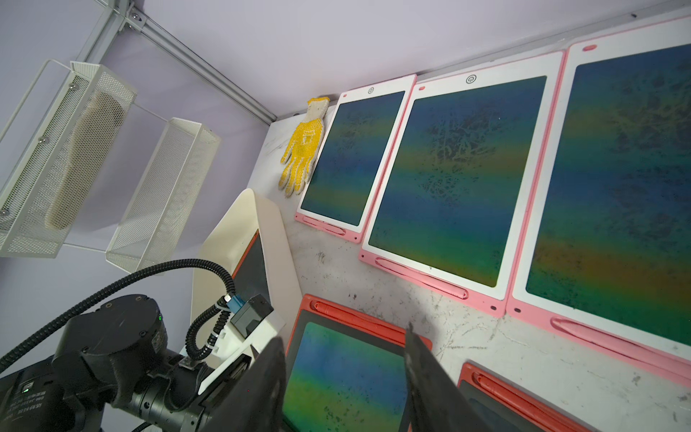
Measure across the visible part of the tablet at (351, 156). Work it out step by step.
Real size ≈ 28.8 cm
Edge pixels: (326, 232), (376, 84)
Size in the image = √((376 - 326)² + (232 - 84)²) = 156 px
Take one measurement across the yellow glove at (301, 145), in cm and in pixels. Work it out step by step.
Real size ≈ 23.8 cm
Edge pixels: (286, 196), (317, 98)
Size in the image = √((317 - 286)² + (196 - 98)²) = 103 px
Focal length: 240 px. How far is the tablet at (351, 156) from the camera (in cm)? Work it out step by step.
Depth = focal length × real size / size in the image = 240 × 28.8 / 156 = 44.3 cm
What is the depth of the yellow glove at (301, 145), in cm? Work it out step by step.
Depth = focal length × real size / size in the image = 240 × 23.8 / 103 = 55.5 cm
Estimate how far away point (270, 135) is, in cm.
74.9
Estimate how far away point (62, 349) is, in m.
0.21
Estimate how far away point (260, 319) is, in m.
0.26
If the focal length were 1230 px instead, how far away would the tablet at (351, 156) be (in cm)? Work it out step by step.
Depth = focal length × real size / size in the image = 1230 × 28.8 / 156 = 227.1 cm
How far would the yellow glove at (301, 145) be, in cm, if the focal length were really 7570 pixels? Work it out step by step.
Depth = focal length × real size / size in the image = 7570 × 23.8 / 103 = 1749.2 cm
